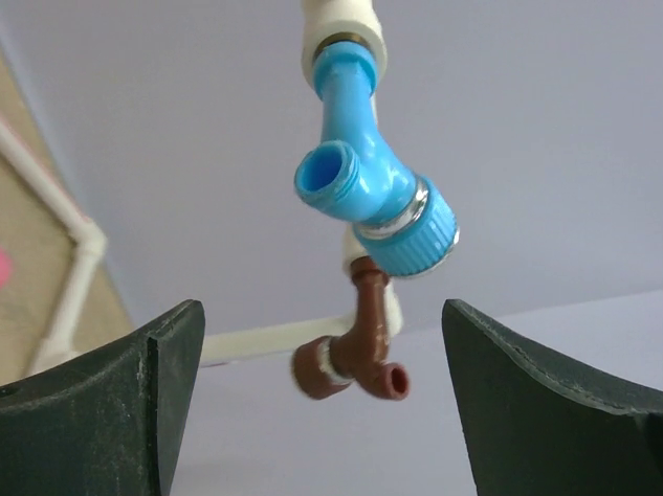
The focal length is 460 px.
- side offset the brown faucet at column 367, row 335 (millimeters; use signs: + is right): 25
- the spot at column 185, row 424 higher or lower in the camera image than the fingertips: lower
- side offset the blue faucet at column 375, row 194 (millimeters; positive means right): 17
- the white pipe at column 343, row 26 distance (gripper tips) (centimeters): 11.9
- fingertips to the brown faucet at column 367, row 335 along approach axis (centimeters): 5.0
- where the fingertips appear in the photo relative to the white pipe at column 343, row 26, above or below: below
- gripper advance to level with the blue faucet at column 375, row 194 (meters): 0.024
